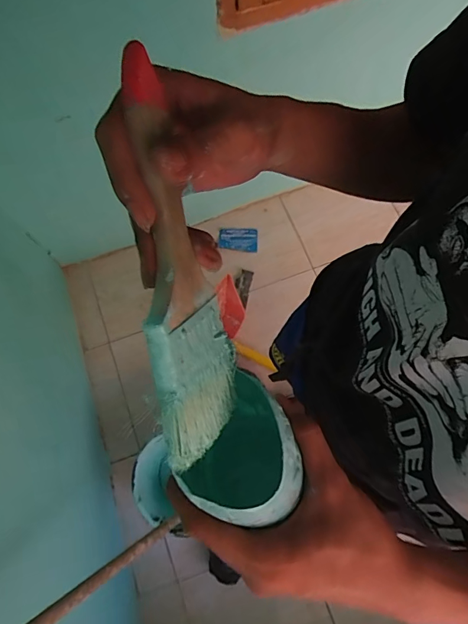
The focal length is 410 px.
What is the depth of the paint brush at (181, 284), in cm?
20.2
